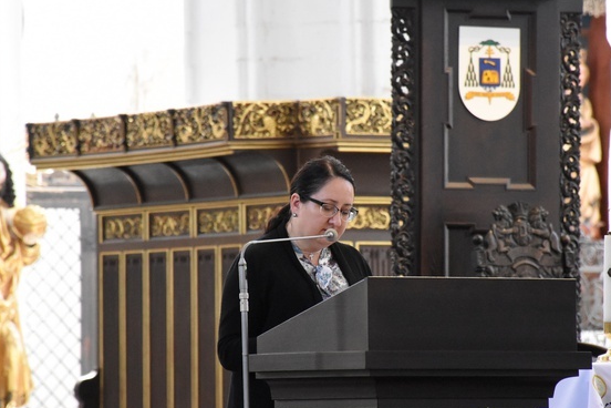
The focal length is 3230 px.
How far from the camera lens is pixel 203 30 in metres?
21.3

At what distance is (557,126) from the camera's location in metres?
12.7

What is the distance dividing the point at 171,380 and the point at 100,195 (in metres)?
1.63

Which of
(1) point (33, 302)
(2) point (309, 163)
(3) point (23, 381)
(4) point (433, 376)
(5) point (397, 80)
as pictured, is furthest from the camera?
(1) point (33, 302)

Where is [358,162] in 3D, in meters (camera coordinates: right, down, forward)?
(0.30, -0.23, 18.22)

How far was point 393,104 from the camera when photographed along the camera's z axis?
41.4 ft

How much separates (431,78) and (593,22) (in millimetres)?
19603

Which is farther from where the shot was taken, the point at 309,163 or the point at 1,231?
the point at 1,231

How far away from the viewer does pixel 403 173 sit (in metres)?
12.5

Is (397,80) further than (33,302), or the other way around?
(33,302)

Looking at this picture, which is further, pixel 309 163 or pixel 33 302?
pixel 33 302

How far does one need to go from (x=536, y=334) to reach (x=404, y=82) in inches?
197

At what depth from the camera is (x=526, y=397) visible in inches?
309

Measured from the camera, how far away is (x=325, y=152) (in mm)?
18142

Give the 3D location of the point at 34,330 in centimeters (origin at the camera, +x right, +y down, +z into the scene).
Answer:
(-240, 112, 2864)

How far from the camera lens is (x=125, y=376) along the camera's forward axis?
20.0 metres

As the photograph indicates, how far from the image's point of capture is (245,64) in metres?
20.6

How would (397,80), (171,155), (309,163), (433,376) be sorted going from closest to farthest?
(433,376), (309,163), (397,80), (171,155)

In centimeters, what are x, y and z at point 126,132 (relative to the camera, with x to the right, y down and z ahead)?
(-108, -43, 1953)

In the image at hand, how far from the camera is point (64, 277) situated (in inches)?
1133

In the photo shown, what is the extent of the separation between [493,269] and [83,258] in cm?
1642

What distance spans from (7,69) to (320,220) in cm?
1568

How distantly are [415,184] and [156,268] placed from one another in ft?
24.1
